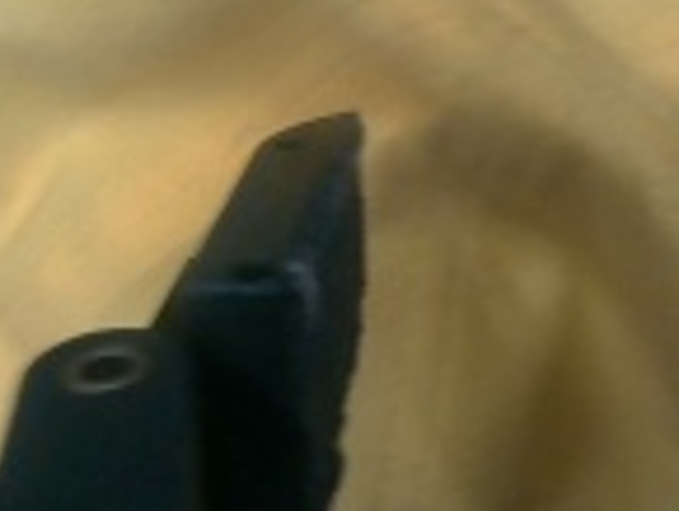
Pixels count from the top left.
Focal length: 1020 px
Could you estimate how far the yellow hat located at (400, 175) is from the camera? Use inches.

It's 5.0 in away.

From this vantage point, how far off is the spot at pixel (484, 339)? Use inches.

Close to 5.5 in.

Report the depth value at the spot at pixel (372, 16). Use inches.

The depth is 4.5 in.

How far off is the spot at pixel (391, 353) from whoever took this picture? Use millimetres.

About 140 mm.

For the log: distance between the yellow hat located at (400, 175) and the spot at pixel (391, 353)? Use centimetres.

They're about 2.6 cm apart.

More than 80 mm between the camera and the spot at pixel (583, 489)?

yes

